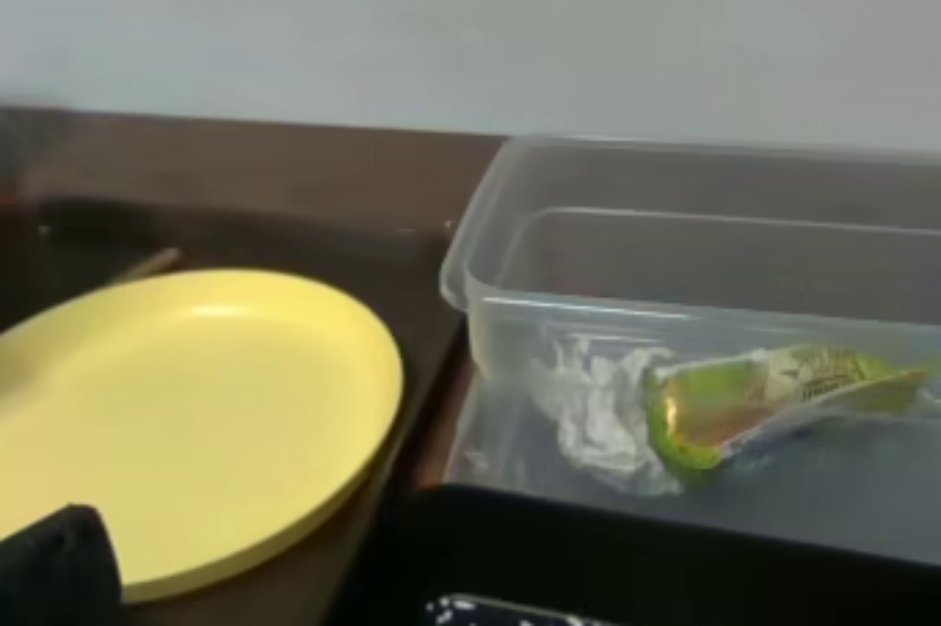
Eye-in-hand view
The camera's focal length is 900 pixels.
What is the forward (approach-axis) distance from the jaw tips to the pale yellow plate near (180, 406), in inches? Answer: About 9.2 inches.
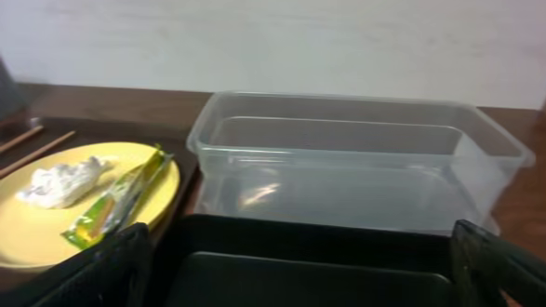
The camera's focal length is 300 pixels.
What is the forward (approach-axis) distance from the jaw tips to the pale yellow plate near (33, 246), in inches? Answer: About 5.2 inches.
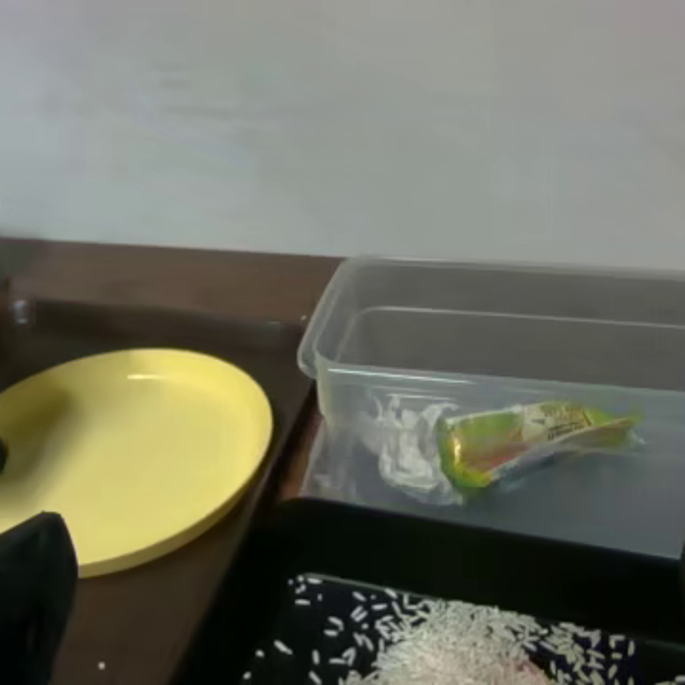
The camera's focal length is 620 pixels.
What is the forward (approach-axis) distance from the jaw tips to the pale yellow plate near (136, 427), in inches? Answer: About 9.9 inches.
